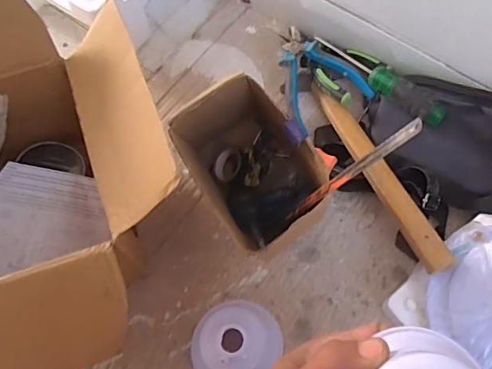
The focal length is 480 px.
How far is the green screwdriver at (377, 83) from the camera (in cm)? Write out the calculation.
Edges: (315, 36), (441, 122)
Actual size across the line of sight: about 19.8 cm
Apparent size = sqrt((441 - 315)^2 + (122 - 36)^2) = 153 px
Depth = focal length * actual size / apparent size = 480 * 19.8 / 153 = 62.1 cm
